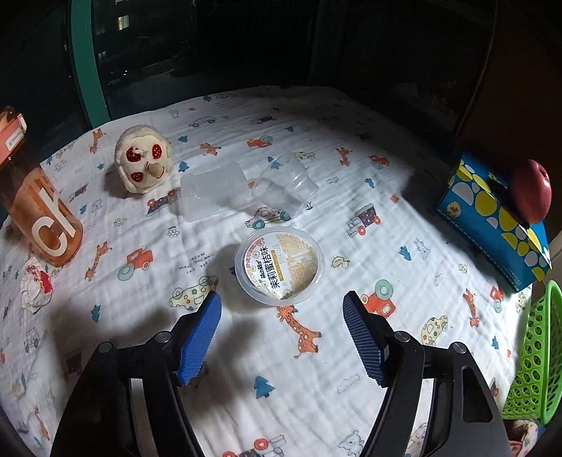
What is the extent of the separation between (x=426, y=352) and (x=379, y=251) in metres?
0.164

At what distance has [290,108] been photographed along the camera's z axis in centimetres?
41.3

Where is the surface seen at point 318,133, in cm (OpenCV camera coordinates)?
(6.8, -18.9, 35.1)

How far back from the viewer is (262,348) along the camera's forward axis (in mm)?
155

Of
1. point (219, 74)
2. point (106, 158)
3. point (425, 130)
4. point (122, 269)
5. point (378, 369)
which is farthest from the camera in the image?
point (425, 130)

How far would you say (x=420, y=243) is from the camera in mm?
224

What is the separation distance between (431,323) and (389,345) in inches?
5.98

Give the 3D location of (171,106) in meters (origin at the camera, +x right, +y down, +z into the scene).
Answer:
(-0.230, -0.282, 0.354)

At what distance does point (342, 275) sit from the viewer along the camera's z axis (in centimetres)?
19.7

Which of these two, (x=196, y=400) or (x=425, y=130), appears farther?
(x=425, y=130)

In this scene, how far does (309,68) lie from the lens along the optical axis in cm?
49.9

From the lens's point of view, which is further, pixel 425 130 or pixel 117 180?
pixel 425 130

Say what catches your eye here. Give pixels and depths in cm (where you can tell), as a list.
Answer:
- clear plastic cup (285, 188)
- plush toy (142, 163): 20.2 cm
- clear plastic box (214, 192)
- crumpled wrapper (35, 285)
- orange bottle (39, 211)
- sealed round jelly cup (279, 265): 16.7 cm

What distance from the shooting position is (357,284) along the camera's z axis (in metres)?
0.192

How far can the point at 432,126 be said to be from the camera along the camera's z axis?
0.394 meters

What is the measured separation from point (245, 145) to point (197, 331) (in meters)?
0.297

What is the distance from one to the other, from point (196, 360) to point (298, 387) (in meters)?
0.098

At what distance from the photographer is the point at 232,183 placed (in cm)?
22.6
